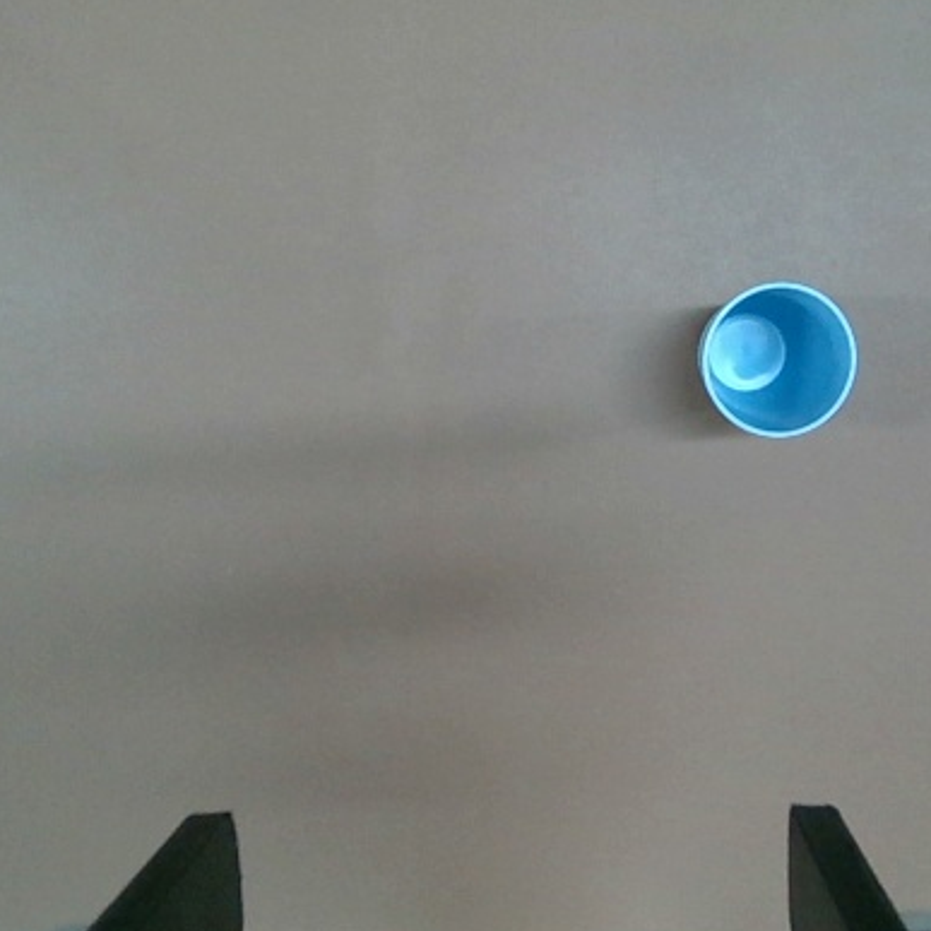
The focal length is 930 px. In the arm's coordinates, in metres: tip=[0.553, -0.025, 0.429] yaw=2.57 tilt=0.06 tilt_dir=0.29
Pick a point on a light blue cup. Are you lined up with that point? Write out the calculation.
Light blue cup: at (775, 350)
Going straight down, the gripper lands at: (581, 467)
Gap right in the image ≈ 0.120 m
Gap up in the image ≈ 0.072 m
Image right, in the arm's axes = (cos(yaw), sin(yaw)) = (cos(2.57), sin(2.57)) = (-0.841, 0.541)
Image up, in the arm's axes = (-sin(yaw), cos(yaw)) = (-0.541, -0.841)
Move = gap right · image right + gap up · image up = 0.120 · (-0.841, 0.541) + 0.072 · (-0.541, -0.841) = (-0.140, 0.004) m
Goal = tip + move = (0.553, -0.025) + (-0.140, 0.004) = (0.413, -0.021) m
Distance to move = √((-0.140)² + 0.004²) = 0.140 m
Lined up (within 0.02 m)? 0.140 ≥ 0.02, so no
